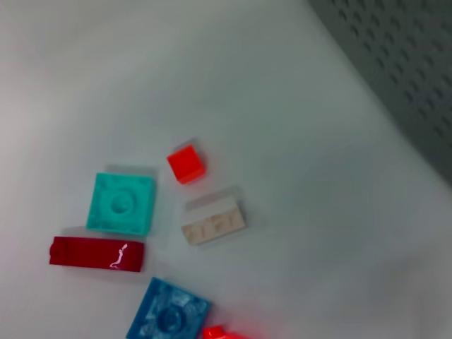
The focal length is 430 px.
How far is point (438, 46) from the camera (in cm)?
15.0
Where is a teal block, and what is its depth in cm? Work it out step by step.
Position in the image: (121, 203)
Opposite edges: (92, 199), (153, 207)
Span in the image = √((153 - 92)² + (207 - 199)²) = 62 px
Actual span ≈ 3.3 cm
Depth = focal length × actual span / span in the image = 430 × 3.3 / 62 = 22.9 cm
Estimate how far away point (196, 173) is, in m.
0.228
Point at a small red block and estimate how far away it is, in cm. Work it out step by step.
Position in the image: (187, 162)
Opposite edges: (180, 150), (194, 180)
Span in the image = √((194 - 180)² + (180 - 150)²) = 33 px
Actual span ≈ 1.8 cm
Depth = focal length × actual span / span in the image = 430 × 1.8 / 33 = 23.5 cm
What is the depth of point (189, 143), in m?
0.243
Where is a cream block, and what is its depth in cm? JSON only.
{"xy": [213, 221], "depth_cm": 22.7}
